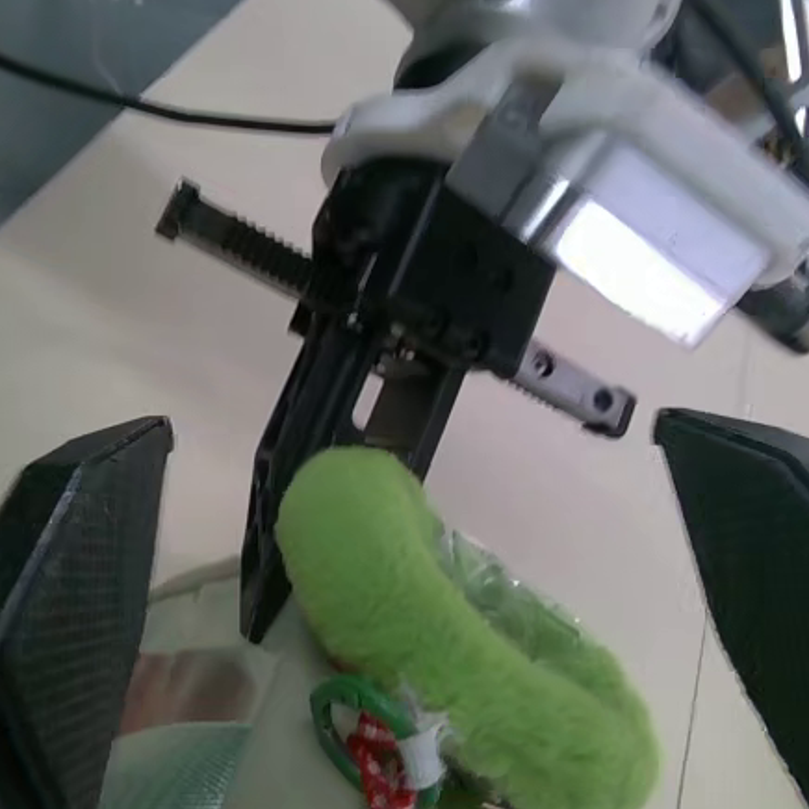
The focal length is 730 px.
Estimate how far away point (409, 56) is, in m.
0.19
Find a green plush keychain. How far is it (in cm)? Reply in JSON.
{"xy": [548, 720], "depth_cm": 11.2}
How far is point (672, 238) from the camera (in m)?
0.10
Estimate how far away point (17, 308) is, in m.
0.28
